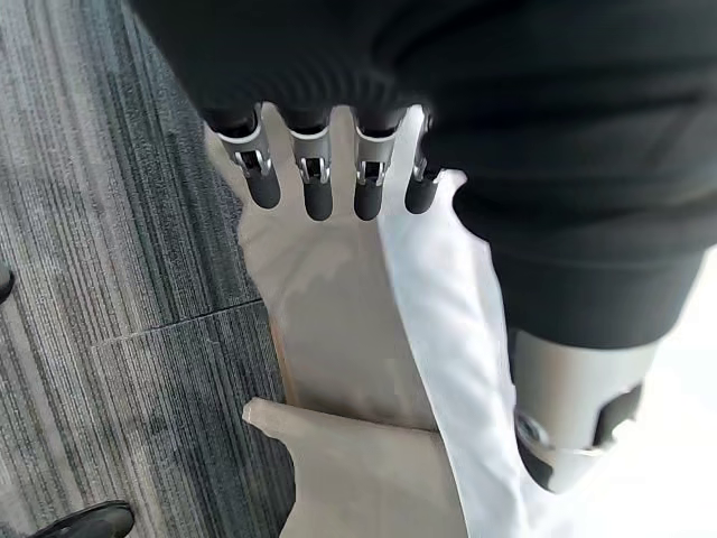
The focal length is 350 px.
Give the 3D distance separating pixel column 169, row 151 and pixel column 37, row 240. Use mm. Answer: The 3D distance between pixel column 169, row 151 and pixel column 37, row 240 comes to 265 mm.
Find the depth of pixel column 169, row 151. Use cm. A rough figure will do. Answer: Seen from the camera, pixel column 169, row 151 lies at a depth of 68 cm.
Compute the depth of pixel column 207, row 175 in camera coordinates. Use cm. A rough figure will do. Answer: Pixel column 207, row 175 sits 71 cm from the camera.
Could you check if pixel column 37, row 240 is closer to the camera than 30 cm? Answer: No.
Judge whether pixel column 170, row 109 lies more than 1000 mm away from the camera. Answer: No.
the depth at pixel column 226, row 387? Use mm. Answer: Measured from the camera, pixel column 226, row 387 is 717 mm away.
